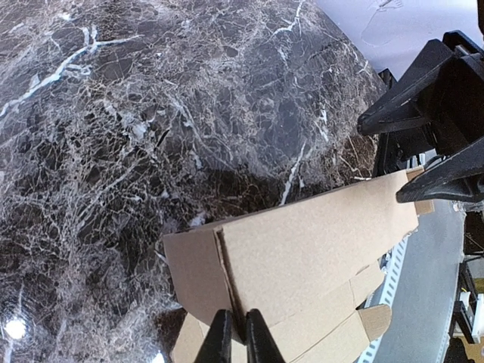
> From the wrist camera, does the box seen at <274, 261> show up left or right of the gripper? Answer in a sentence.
From the hand's current position, the box seen at <274, 261> is to the right.
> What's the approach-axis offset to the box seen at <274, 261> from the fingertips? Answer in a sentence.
Along the tool axis, the box seen at <274, 261> sits beyond the tool tip by 1.9cm.
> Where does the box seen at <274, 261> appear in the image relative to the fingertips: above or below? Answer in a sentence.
In the image, the box seen at <274, 261> is above the fingertips.
